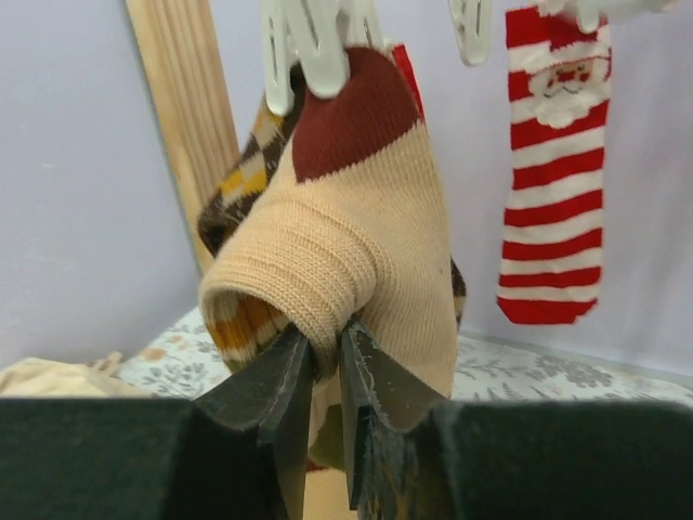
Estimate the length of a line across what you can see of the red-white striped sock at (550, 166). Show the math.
Physical span: about 5.7 cm
Edges: (514, 165), (601, 168)
Span in the image = sqrt((601 - 514)^2 + (168 - 165)^2) = 87 px
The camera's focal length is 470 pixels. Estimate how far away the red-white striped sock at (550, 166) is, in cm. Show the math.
Distance = focal length * physical span / span in the image = 470 * 5.7 / 87 = 30.8 cm
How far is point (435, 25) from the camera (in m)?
0.478
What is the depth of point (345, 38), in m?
0.155
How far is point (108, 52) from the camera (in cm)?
61.3
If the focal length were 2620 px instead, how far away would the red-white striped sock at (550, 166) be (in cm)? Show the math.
Distance = focal length * physical span / span in the image = 2620 * 5.7 / 87 = 171.7 cm
